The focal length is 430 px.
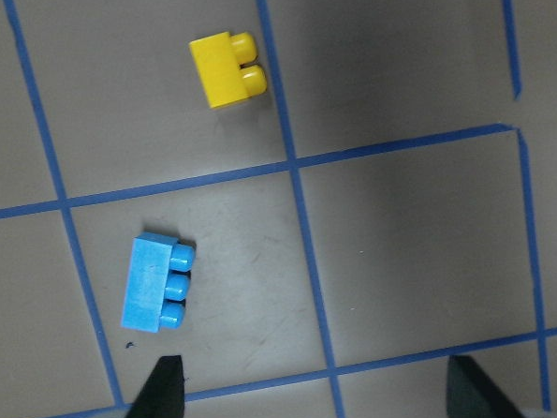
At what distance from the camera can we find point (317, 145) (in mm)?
448

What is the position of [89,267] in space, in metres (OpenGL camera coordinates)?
(-0.202, -0.063, -0.467)

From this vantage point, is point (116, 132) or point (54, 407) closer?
point (116, 132)

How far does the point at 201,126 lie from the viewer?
442 millimetres

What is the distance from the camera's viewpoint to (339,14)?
0.42 m

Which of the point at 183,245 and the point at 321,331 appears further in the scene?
the point at 321,331

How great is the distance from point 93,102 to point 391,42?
1.001ft

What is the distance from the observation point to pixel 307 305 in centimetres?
47.8

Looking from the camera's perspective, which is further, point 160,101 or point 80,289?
point 80,289

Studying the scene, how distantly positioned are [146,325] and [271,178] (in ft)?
0.65

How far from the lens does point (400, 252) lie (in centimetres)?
46.9

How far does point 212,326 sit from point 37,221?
0.21m

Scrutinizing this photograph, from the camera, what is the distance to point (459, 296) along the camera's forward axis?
479mm

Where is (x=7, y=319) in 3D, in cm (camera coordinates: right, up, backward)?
(-29.4, -11.9, -47.4)

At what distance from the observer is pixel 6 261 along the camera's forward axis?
0.46 meters

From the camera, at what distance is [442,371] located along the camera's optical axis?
49.4cm

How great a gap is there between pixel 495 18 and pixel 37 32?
453 millimetres

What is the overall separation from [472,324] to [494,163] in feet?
0.59

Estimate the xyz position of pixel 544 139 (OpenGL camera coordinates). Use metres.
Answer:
(0.280, 0.073, -0.449)

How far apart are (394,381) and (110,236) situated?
1.164 ft

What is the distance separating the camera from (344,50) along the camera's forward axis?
0.43 m
